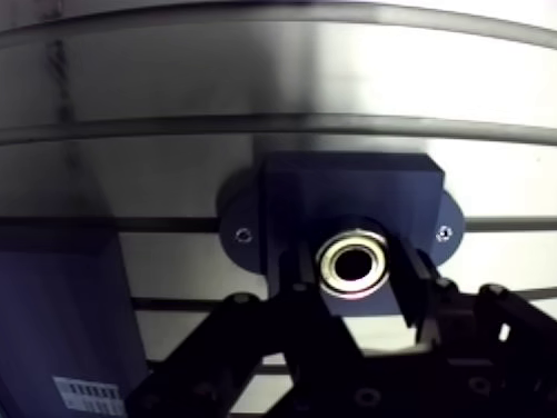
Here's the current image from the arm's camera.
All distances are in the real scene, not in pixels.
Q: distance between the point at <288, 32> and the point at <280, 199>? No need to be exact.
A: about 7 centimetres
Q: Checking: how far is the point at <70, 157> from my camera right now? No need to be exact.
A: about 19 centimetres
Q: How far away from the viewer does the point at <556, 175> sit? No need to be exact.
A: about 19 centimetres
